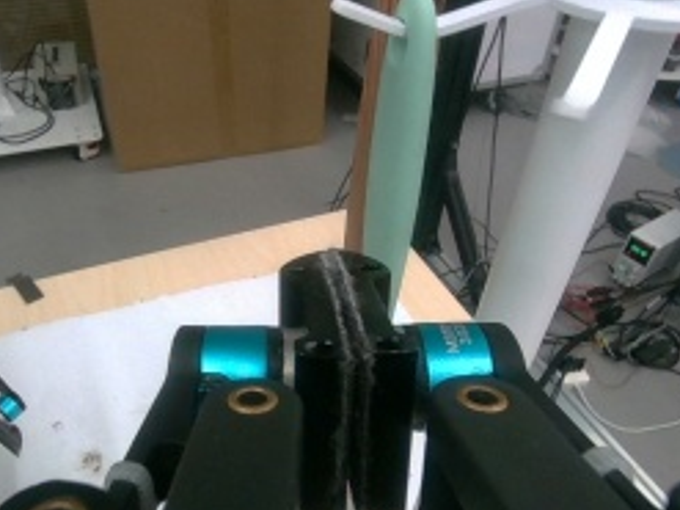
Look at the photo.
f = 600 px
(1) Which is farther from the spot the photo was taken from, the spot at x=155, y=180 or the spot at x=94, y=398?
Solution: The spot at x=155, y=180.
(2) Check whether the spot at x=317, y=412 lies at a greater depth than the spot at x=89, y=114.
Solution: No.
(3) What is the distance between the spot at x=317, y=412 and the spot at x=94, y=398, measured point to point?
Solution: 504mm.
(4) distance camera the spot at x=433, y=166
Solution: 1533mm.
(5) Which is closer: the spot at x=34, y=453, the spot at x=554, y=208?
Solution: The spot at x=554, y=208.
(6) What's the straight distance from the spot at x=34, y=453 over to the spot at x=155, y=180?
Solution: 1535mm.
